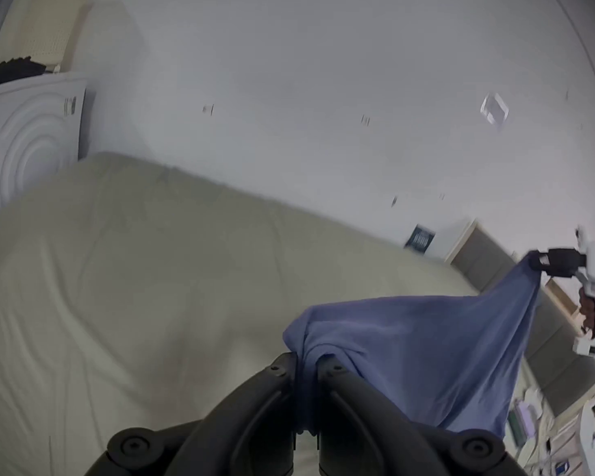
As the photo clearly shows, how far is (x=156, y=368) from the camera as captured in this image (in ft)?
0.847

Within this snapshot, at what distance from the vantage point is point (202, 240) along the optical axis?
1.798 feet

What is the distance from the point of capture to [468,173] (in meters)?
1.034

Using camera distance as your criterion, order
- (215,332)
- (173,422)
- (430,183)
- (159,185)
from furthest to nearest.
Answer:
(430,183) → (159,185) → (215,332) → (173,422)

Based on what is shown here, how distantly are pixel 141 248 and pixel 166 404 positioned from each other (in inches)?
13.18

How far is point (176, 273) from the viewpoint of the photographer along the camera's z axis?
0.425 metres

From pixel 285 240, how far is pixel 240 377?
0.466 m

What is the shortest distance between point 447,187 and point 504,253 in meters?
0.493

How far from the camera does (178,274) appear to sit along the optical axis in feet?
1.396

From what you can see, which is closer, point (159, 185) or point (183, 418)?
point (183, 418)

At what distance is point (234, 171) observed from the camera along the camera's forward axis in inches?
39.13

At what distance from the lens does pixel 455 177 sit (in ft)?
3.444

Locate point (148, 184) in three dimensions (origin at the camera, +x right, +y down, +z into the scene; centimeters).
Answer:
(-50.6, -18.8, 67.4)

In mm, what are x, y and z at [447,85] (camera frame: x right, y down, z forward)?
(706, -756, 805)

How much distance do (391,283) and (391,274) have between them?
0.245 feet

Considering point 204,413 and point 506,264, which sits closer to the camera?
point 204,413

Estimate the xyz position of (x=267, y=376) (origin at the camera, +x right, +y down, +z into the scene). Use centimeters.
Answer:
(-1.2, 5.4, 7.9)

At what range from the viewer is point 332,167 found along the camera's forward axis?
1016 mm

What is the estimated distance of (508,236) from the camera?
48.14 inches

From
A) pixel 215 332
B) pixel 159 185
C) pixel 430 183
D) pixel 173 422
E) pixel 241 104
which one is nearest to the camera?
pixel 173 422

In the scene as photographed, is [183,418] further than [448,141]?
No

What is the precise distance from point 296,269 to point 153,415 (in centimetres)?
46.8

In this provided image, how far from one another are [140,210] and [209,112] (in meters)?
0.559
